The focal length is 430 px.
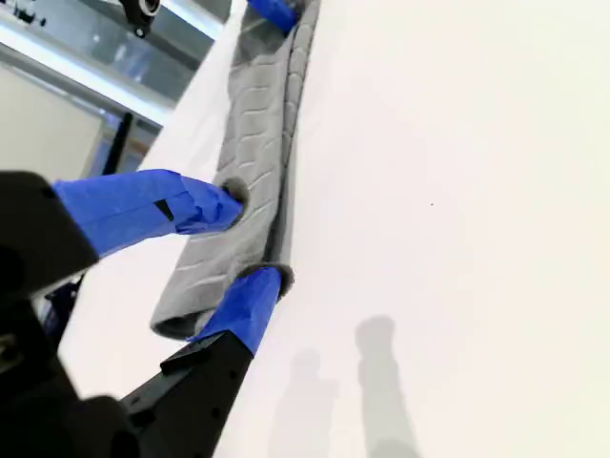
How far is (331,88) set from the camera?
0.31 m

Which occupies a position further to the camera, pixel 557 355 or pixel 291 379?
pixel 291 379

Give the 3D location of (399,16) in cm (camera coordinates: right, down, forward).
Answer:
(5.8, -13.4, 27.3)

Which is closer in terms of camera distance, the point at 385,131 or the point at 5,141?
the point at 385,131

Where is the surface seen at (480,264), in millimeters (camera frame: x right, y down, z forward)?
(61, 13, 152)

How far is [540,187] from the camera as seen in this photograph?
0.15 m

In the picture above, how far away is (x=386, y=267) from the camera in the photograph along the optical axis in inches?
7.41

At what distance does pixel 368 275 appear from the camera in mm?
195

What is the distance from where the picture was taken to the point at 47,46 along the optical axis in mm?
2675

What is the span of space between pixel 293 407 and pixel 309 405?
0.037 ft

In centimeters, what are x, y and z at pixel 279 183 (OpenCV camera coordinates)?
(-2.0, -3.0, 29.1)

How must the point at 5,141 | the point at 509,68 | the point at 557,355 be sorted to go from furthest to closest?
the point at 5,141 → the point at 509,68 → the point at 557,355

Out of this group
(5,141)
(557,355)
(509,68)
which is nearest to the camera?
(557,355)

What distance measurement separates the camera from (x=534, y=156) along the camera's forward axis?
0.15 metres

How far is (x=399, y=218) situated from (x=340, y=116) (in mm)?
108

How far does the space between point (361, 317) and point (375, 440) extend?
4.9 cm

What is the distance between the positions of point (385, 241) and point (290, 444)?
3.89 inches

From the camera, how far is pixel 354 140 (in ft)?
0.82

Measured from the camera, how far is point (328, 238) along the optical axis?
230 mm

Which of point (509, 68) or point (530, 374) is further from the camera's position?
point (509, 68)

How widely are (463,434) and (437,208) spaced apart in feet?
0.28

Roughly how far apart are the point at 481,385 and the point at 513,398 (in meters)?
0.01

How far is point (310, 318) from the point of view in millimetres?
215
